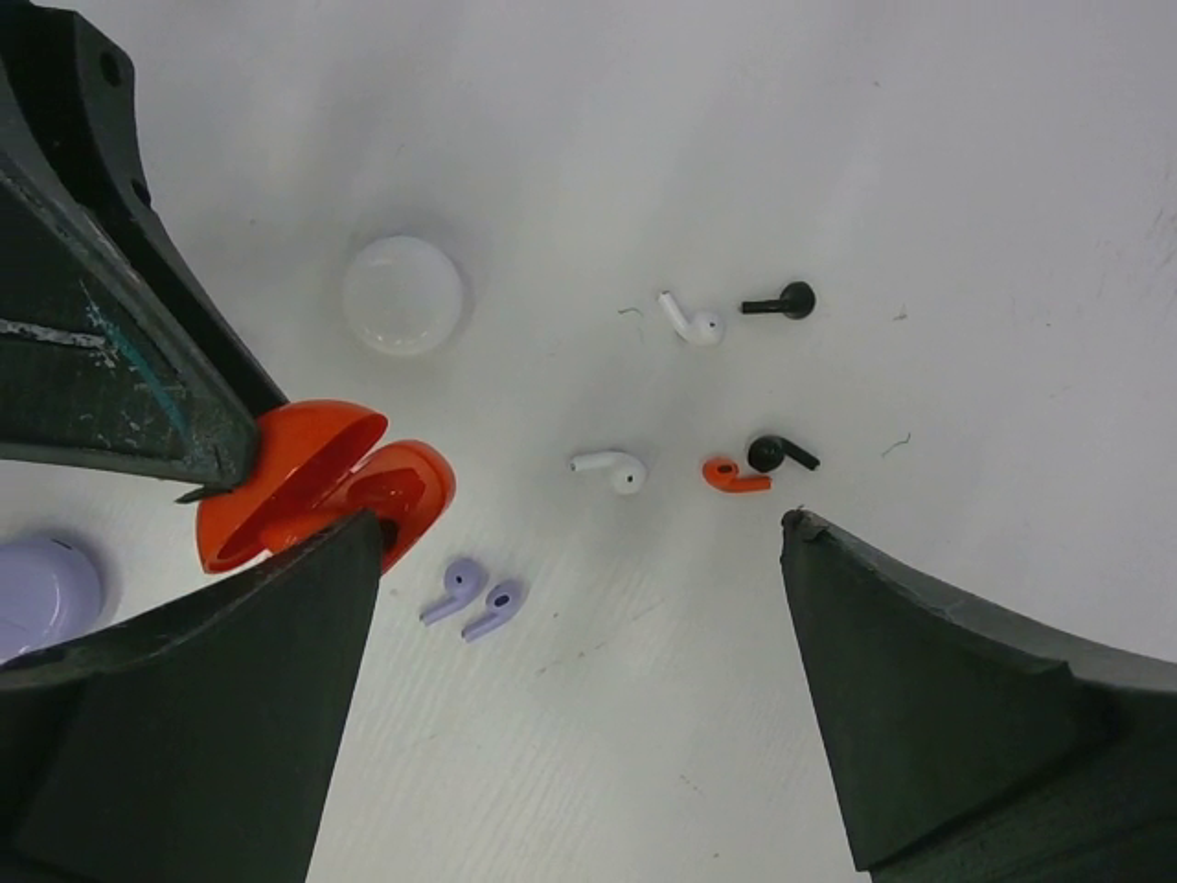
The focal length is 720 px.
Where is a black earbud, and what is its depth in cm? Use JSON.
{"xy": [782, 451], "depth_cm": 31.1}
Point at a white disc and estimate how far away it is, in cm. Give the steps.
Location: (405, 295)
Edge pixels: (342, 296), (464, 296)
Apparent size = 464 - 342 = 122 px
Physical size ≈ 5.0 cm
Depth = focal length * physical size / apparent size = 720 * 5.0 / 122 = 29.5 cm
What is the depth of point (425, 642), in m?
0.31
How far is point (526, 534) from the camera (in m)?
0.31
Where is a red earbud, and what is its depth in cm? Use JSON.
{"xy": [736, 477], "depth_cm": 31.3}
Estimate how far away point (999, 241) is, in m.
0.33
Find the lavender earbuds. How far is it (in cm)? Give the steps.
Location: (469, 598)
Edge pixels: (422, 621), (479, 564)
Apparent size = sqrt((479 - 422)^2 + (621 - 564)^2) = 81 px
Physical size ≈ 3.4 cm
Depth = focal length * physical size / apparent size = 720 * 3.4 / 81 = 30.2 cm
